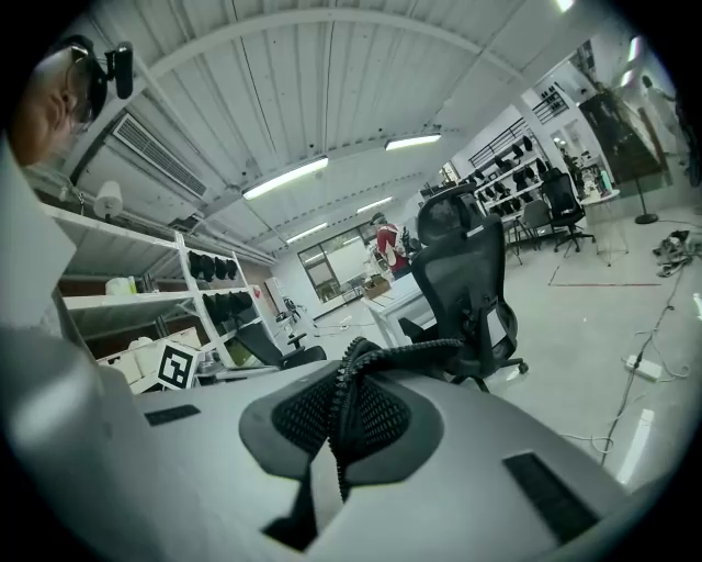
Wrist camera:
Tell me the distance from the camera to the surface at (271,246). Answer in feet.
15.9 feet
quick check: the surface at (344,325) or the surface at (223,379) closer to cam?
the surface at (223,379)
Say how far the surface at (319,195) is from the surface at (262,257). Answer in feet.
7.7 feet
Tell me the distance from the camera to the surface at (262,257). Answer in feet.
14.4 feet
What is the distance between the camera and the surface at (328,132), in feet?
6.2 feet
